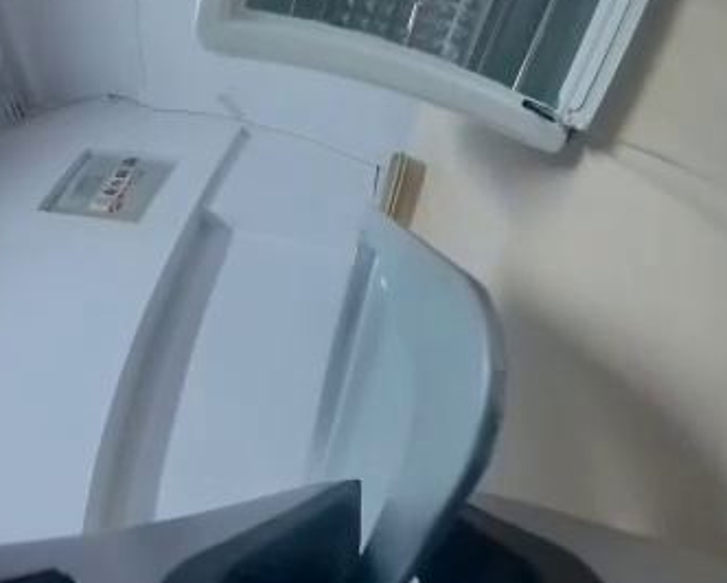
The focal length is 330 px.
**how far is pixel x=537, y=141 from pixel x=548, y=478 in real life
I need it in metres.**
roughly 0.235 m

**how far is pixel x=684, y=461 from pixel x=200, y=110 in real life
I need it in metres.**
roughly 2.286 m

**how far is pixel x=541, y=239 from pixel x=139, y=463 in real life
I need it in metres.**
roughly 1.289 m

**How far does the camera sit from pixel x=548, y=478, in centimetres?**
roughly 18.7 cm

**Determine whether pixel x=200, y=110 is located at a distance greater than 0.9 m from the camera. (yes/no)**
yes

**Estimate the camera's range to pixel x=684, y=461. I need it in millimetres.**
roughly 103 mm

